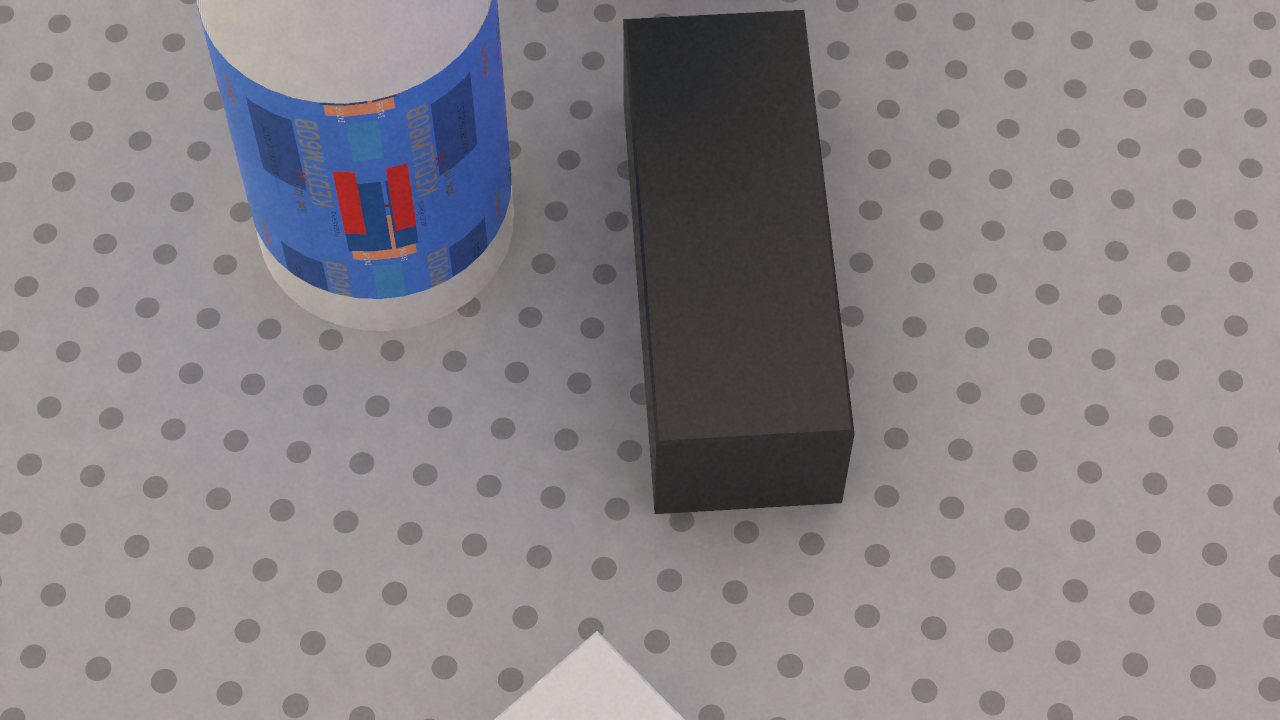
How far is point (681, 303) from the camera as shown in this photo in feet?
1.716

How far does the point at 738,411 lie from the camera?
1.677 ft

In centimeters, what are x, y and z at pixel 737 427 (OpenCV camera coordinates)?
(2.0, 1.4, 50.9)

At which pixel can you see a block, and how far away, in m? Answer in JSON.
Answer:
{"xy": [734, 264], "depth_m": 0.527}

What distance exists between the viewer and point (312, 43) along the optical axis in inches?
18.25

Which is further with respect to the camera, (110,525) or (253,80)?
(110,525)

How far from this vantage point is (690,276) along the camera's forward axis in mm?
526

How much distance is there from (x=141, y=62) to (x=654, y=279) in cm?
15.0

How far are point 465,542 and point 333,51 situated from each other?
4.81 inches

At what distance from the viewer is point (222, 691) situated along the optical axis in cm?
52.0

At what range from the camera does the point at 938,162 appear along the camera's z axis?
1.908ft

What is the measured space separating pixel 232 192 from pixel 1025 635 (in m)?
0.207

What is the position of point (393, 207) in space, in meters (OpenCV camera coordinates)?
(-0.051, -0.032, 0.514)

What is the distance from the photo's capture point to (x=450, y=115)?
497mm

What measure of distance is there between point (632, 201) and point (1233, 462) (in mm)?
146

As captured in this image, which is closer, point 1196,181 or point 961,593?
point 961,593

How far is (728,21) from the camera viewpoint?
1.826 feet

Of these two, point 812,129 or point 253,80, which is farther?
point 812,129
